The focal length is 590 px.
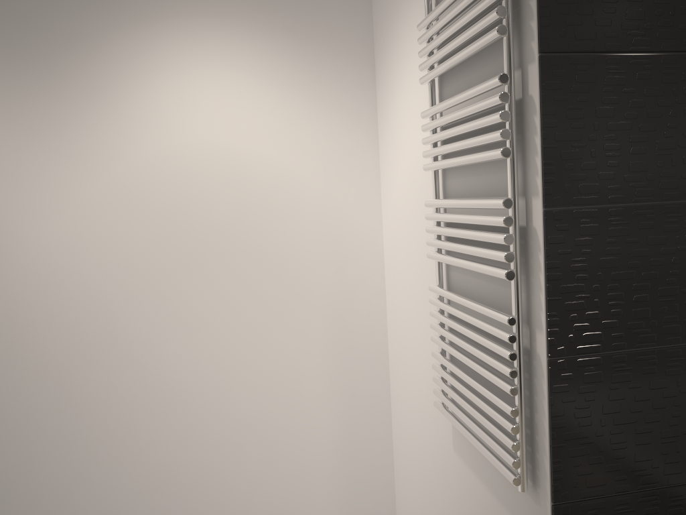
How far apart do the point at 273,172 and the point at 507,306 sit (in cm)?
116

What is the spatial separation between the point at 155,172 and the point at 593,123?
4.95 feet

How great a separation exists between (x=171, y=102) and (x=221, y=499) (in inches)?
57.5

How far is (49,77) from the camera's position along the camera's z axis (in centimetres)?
202

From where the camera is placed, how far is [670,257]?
1141 mm

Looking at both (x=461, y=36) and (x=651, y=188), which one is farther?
(x=461, y=36)

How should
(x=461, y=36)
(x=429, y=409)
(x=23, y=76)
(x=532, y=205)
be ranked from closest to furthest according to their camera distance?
(x=532, y=205)
(x=461, y=36)
(x=429, y=409)
(x=23, y=76)

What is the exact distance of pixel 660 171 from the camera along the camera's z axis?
1126 mm

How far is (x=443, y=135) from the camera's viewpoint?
4.67 ft

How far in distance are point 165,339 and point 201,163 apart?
646mm

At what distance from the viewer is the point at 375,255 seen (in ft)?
7.42

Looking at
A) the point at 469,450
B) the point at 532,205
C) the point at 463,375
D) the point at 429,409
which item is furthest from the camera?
the point at 429,409

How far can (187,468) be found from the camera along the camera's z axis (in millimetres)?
2178

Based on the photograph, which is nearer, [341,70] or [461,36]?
[461,36]

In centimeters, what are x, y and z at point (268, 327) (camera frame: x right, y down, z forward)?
(-28, 33, 220)

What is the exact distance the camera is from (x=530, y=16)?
3.57ft

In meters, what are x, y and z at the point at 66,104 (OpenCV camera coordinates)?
(-0.95, -0.45, 2.03)

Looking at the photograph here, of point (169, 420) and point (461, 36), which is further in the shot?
point (169, 420)

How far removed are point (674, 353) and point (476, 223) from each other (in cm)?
46

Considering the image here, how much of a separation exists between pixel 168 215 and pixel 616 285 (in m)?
1.52

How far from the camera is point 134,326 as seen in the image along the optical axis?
2115mm

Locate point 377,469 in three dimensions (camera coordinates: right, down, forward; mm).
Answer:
(134, 902, 2313)

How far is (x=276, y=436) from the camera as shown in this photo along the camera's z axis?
2.23 meters
